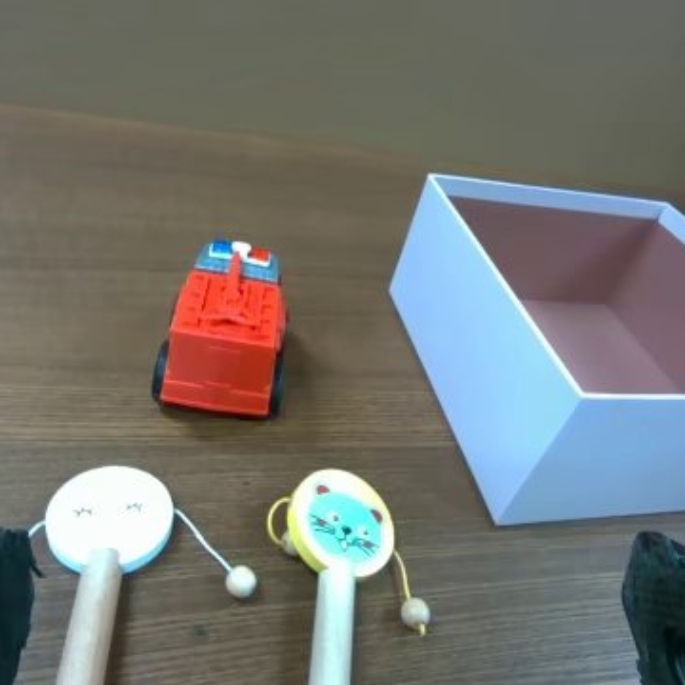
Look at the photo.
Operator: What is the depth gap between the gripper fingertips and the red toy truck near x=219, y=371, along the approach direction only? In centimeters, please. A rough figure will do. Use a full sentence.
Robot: The along-axis distance from the fingertips to the red toy truck near x=219, y=371 works out to 18 centimeters.
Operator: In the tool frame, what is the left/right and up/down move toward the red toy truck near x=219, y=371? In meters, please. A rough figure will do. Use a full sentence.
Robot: To line the gripper up with the red toy truck near x=219, y=371 in its own frame, it should move 0.05 meters left and 0.06 meters down.
